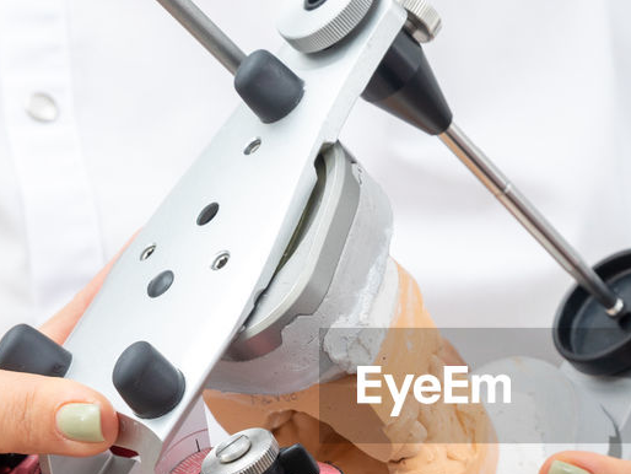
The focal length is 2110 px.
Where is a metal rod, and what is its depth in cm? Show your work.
Position in the image: (530, 219)
Edge pixels: (446, 129), (620, 313)
Apparent span = √((620 - 446)² + (313 - 129)²) = 253 px
Real span ≈ 7.2 cm
Depth = focal length × real span / apparent span = 2110 × 7.2 / 253 = 60.0 cm
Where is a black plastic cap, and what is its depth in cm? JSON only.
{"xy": [624, 329], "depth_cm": 62.1}
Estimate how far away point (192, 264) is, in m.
0.52
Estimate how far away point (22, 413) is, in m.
0.52
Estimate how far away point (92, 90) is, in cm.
71.3
